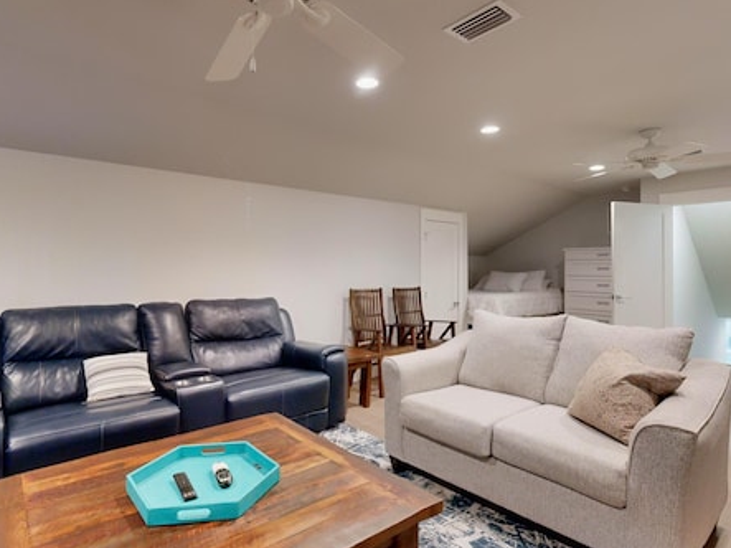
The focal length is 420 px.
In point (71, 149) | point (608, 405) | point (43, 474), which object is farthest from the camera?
point (71, 149)

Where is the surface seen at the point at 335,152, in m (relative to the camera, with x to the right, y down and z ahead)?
(-0.31, -1.21, 4.14)

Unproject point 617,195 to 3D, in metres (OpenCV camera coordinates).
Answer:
(4.05, -1.28, 7.12)

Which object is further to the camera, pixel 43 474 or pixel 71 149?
pixel 71 149

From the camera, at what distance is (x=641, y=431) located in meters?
1.68

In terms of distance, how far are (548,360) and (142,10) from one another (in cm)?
283

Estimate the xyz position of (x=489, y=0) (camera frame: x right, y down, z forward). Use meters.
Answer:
(0.54, -1.21, 1.89)

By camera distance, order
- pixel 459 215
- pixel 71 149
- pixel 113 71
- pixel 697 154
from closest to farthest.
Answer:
1. pixel 113 71
2. pixel 71 149
3. pixel 697 154
4. pixel 459 215

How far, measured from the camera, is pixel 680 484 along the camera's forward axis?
1.59 metres

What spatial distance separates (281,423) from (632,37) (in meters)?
2.67

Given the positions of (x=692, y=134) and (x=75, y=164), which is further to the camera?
(x=692, y=134)

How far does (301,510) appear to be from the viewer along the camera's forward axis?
1.29 m

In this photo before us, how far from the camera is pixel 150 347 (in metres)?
2.97

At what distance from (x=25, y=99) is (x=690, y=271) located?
25.1 ft

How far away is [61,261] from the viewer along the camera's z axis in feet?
10.1

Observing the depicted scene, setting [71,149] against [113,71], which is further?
[71,149]

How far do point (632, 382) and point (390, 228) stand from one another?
381 cm

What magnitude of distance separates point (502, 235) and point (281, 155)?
5.18m

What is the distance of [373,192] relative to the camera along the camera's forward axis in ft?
16.8

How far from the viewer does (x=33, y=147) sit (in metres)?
2.92

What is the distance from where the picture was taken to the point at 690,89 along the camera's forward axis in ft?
9.86

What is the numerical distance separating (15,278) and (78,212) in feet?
2.15

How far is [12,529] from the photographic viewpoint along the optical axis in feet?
3.71
